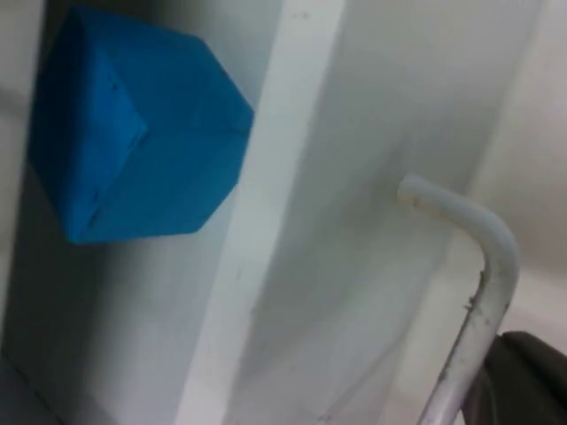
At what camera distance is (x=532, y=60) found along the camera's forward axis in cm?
15.4

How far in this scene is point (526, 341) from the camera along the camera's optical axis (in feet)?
0.365

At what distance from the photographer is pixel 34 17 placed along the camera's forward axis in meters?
0.128

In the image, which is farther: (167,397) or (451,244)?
(167,397)

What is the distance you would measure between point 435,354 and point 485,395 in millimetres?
76

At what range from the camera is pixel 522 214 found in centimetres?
15.8

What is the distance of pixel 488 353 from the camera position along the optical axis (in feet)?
0.339

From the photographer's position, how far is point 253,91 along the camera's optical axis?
0.616ft

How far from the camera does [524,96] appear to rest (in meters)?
0.156

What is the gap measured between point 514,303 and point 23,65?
14.6cm

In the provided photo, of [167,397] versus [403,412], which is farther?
[167,397]

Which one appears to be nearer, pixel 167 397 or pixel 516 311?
pixel 516 311

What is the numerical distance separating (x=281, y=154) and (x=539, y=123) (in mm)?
100

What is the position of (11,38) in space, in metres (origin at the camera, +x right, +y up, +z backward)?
(-0.063, 0.042, -0.125)

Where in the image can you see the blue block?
(134, 134)

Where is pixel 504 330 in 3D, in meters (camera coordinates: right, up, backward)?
(0.065, -0.032, -0.163)

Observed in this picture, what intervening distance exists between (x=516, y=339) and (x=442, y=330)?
61mm

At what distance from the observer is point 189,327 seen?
0.716ft
